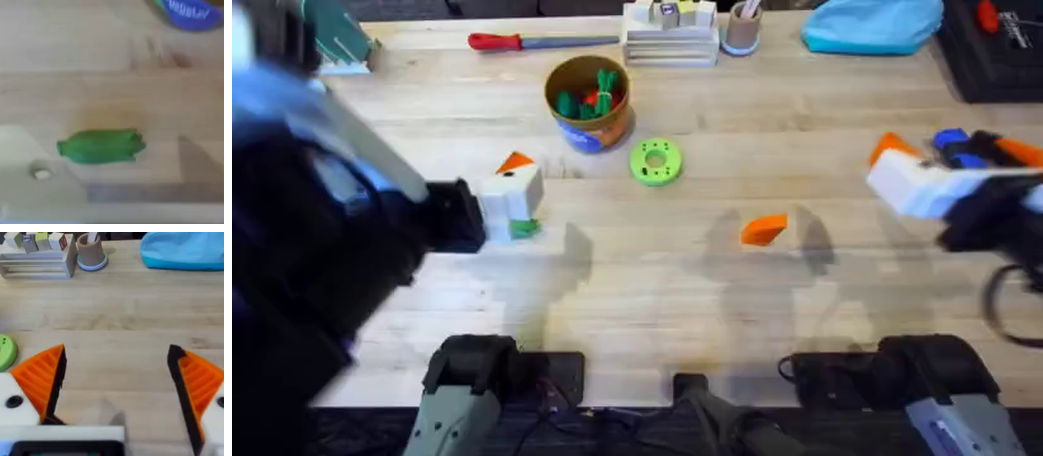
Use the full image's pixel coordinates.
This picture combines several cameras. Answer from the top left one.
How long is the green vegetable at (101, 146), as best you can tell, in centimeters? 9.3 cm
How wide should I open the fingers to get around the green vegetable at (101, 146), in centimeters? 3.5 cm
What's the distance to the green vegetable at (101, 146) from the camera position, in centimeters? 36.5 cm
